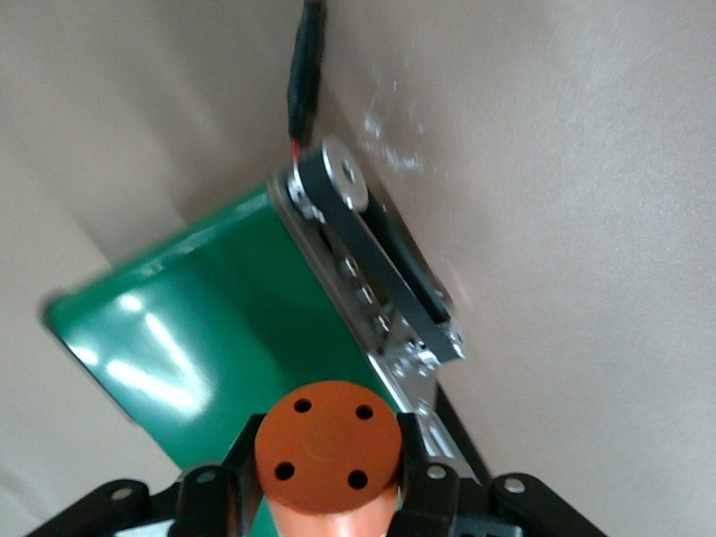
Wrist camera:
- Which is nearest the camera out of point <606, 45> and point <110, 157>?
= point <606, 45>
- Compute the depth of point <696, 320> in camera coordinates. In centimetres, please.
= 21.5
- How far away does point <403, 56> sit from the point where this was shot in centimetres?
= 18.7
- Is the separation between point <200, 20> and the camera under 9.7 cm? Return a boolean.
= False
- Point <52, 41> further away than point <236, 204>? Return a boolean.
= True
